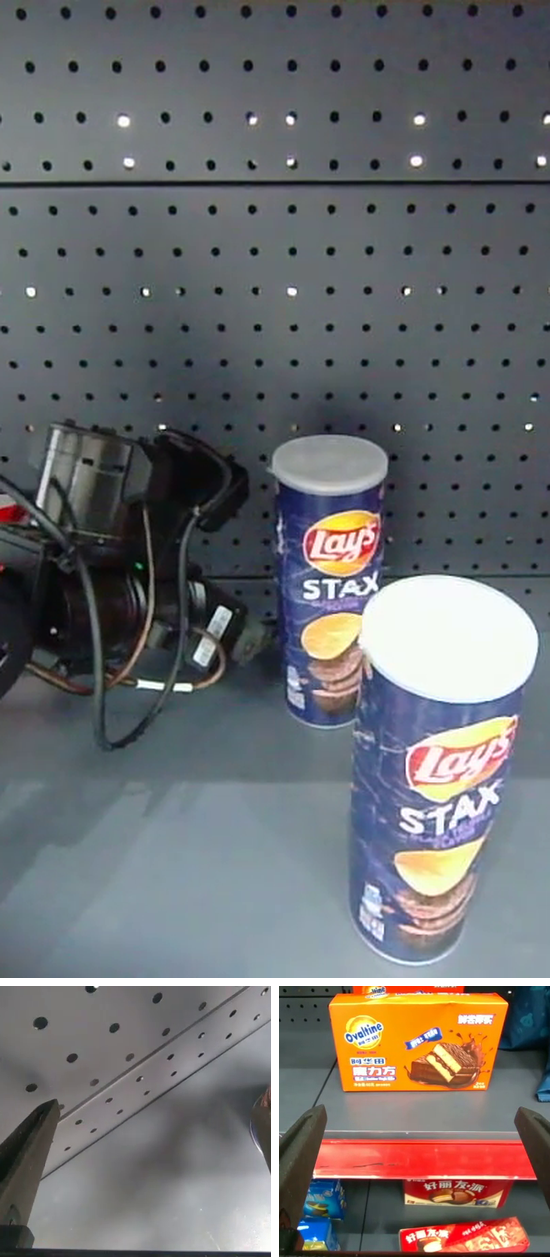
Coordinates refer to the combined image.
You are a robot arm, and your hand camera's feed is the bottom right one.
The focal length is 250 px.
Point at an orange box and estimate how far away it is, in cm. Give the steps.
Pixel: (417, 1042)
Opposite edges: (335, 1042), (499, 1040)
Apparent size = √((499 - 335)² + (1042 - 1040)²) = 164 px
Actual size ≈ 18.1 cm
Depth = focal length × actual size / apparent size = 250 × 18.1 / 164 = 27.6 cm
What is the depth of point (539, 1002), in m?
0.336
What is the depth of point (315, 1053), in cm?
39.4
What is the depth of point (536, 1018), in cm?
34.8
